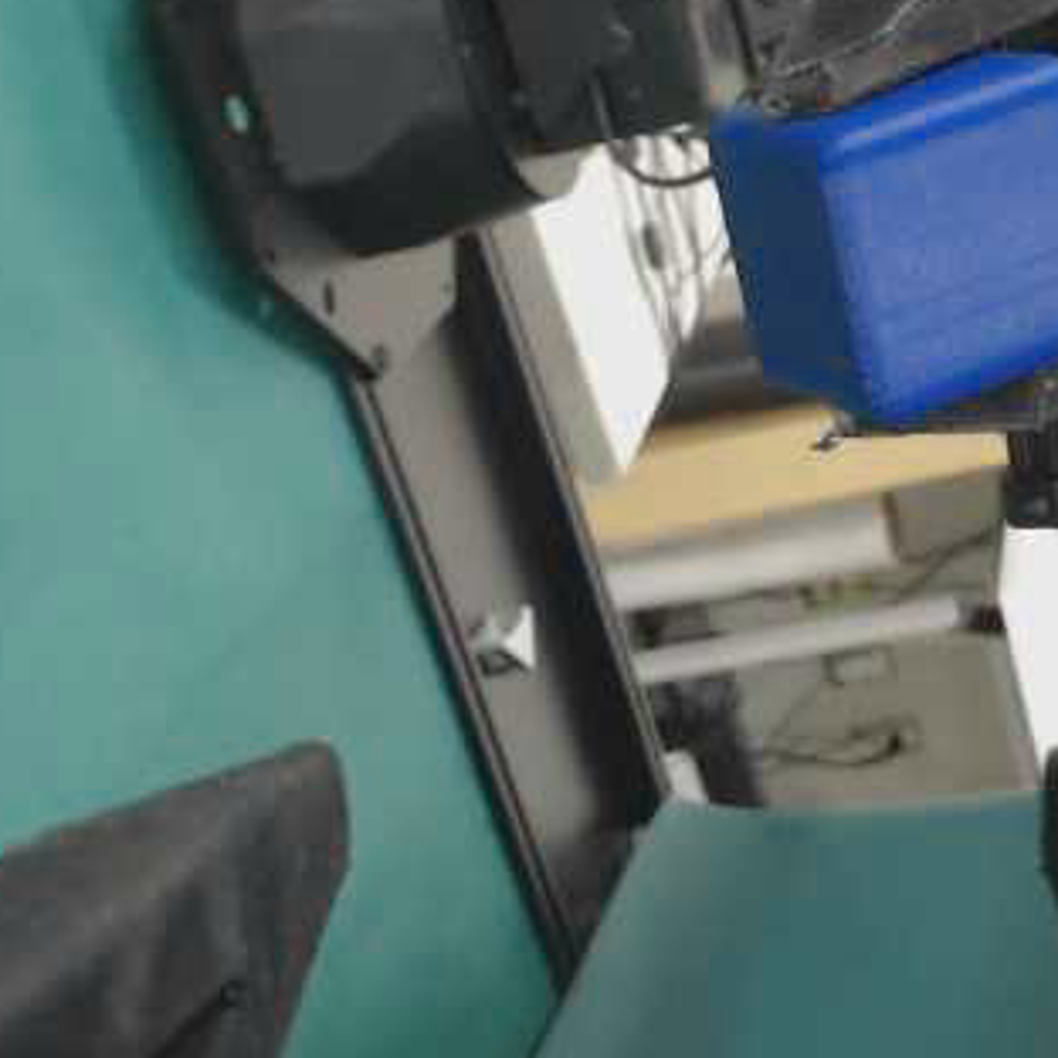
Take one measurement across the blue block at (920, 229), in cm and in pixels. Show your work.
Actual size ≈ 3.9 cm
Edge pixels: (890, 93), (958, 398)
Size in pixels = √((958 - 890)² + (398 - 93)²) = 312 px
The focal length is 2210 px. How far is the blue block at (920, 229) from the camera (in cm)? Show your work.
Distance from the camera = focal length · actual size / size in pixels = 2210 · 3.9 / 312 = 27.6 cm
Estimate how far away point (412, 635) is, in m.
0.779
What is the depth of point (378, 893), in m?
0.731
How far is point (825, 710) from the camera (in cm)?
241.9
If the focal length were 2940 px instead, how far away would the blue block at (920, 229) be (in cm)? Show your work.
Distance from the camera = focal length · actual size / size in pixels = 2940 · 3.9 / 312 = 36.8 cm
